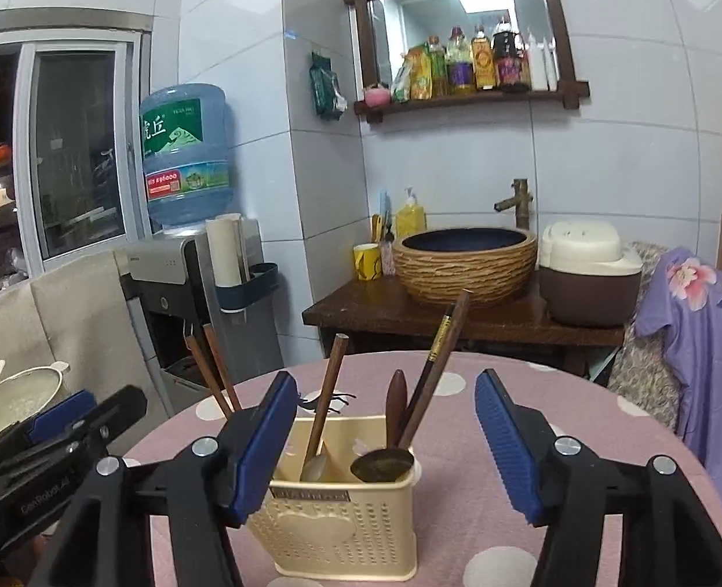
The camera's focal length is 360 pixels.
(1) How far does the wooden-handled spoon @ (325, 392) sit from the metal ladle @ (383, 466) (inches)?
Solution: Around 2.4 inches.
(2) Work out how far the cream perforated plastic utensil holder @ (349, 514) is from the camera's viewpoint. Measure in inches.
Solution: Around 8.0 inches.
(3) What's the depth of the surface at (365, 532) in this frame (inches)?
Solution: Around 8.4 inches.
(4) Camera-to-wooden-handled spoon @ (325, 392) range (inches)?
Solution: Around 8.9 inches.
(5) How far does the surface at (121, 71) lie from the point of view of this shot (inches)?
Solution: Around 31.3 inches.
